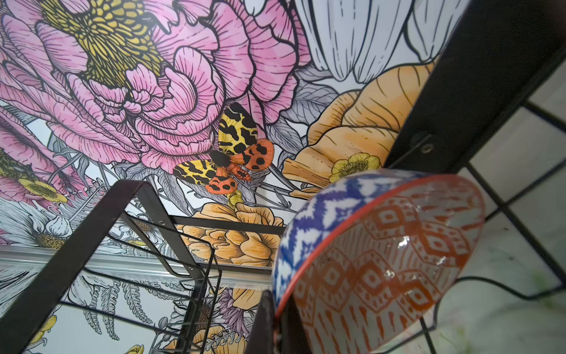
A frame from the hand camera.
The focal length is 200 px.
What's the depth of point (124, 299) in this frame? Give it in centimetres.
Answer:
The estimated depth of point (124, 299) from the camera is 48.3cm.
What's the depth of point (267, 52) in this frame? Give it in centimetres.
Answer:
The estimated depth of point (267, 52) from the camera is 16.9cm.
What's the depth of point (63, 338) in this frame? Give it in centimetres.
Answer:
The estimated depth of point (63, 338) from the camera is 43.0cm.
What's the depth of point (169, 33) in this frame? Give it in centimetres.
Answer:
The estimated depth of point (169, 33) from the camera is 16.4cm.
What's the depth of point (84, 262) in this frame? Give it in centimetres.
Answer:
The estimated depth of point (84, 262) from the camera is 10.1cm.
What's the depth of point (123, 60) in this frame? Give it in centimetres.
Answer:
The estimated depth of point (123, 60) from the camera is 18.2cm.
